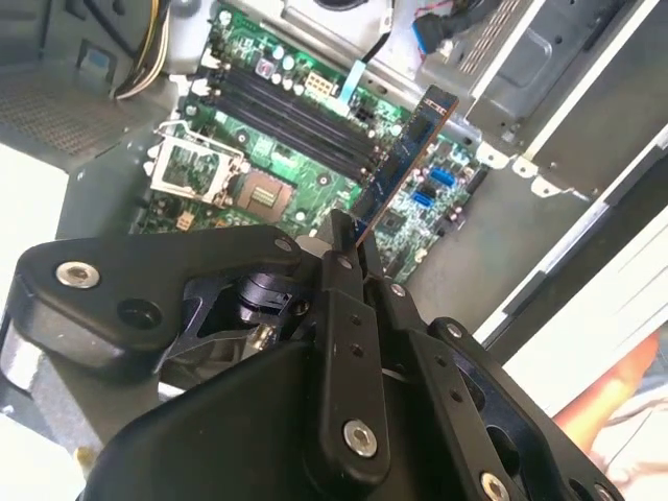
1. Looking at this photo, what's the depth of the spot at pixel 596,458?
Maybe 78.6 cm.
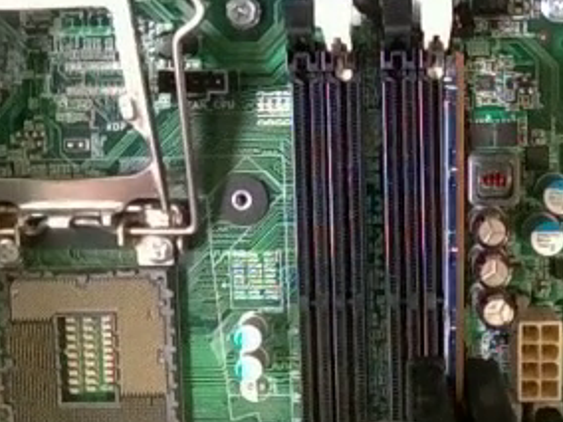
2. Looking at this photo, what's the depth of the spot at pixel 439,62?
Maybe 16.9 cm.
